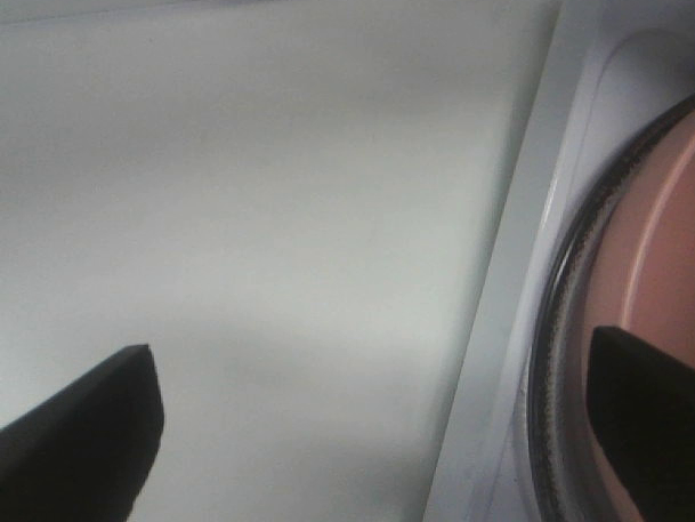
How far do the fingertips need to slide left or right to match up with the pink plate at (684, 271), in centimetres? Return JSON. Positive means right. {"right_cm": 12.1}
how far in front of the tool tip is the pink plate at (684, 271), along the approach
Report lengths in centimetres. Return JSON. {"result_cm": 9.2}
